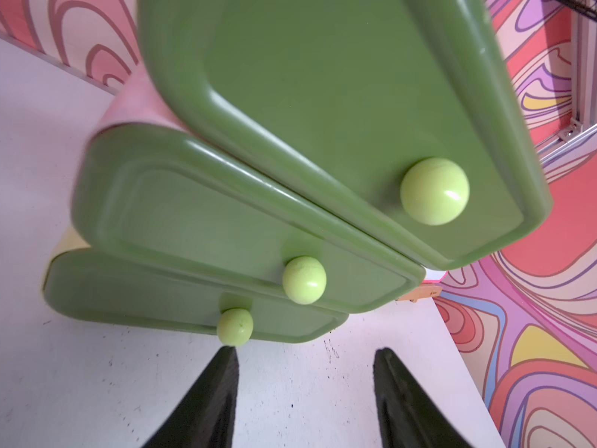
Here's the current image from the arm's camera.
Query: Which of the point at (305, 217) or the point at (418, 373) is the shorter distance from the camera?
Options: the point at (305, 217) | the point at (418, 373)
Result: the point at (305, 217)
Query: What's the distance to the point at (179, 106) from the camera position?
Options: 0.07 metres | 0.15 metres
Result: 0.07 metres
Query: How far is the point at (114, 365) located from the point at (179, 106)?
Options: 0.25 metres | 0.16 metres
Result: 0.16 metres
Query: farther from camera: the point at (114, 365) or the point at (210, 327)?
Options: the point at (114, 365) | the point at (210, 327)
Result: the point at (210, 327)
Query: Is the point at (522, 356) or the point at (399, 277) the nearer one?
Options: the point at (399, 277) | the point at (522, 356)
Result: the point at (399, 277)
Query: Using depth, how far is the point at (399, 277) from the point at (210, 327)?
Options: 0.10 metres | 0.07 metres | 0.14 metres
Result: 0.14 metres
